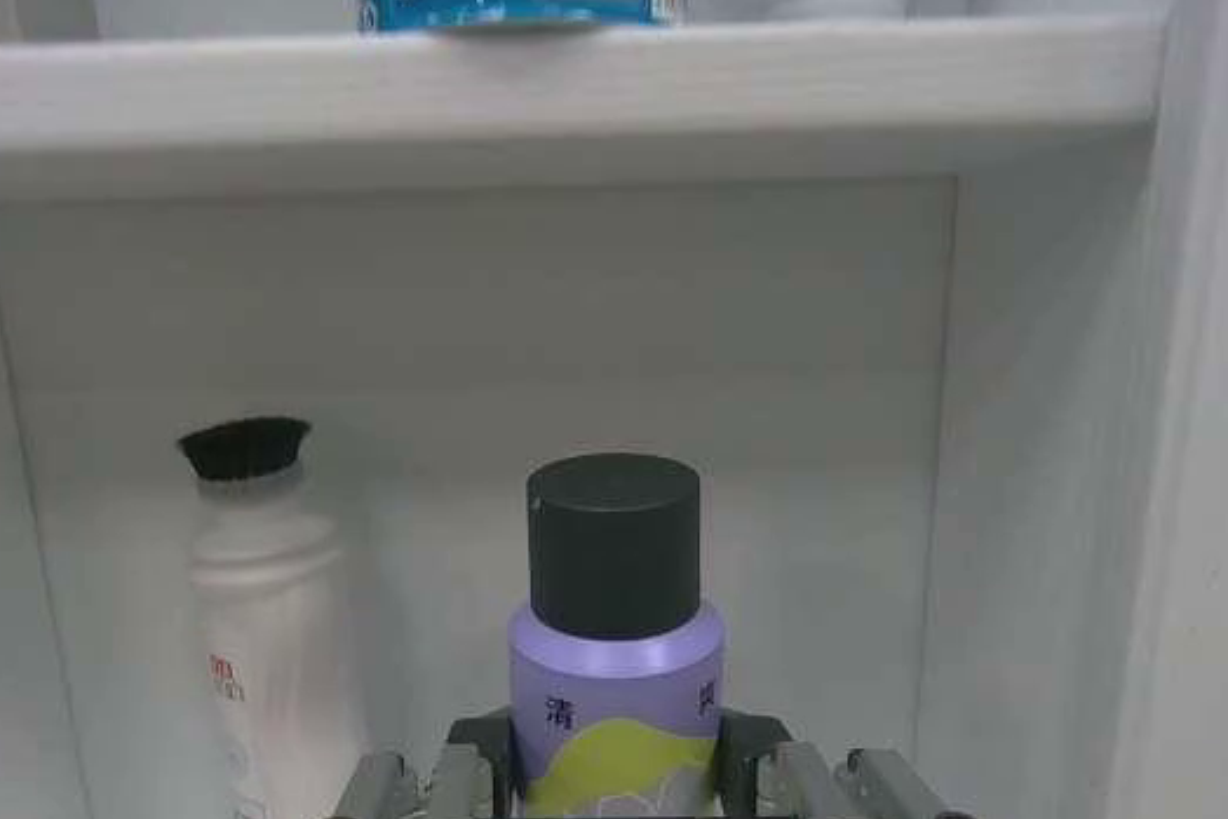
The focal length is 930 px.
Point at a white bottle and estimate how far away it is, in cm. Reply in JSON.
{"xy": [268, 559], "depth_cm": 22.0}
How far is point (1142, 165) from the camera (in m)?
0.160
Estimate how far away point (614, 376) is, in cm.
25.7
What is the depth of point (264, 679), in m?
0.225
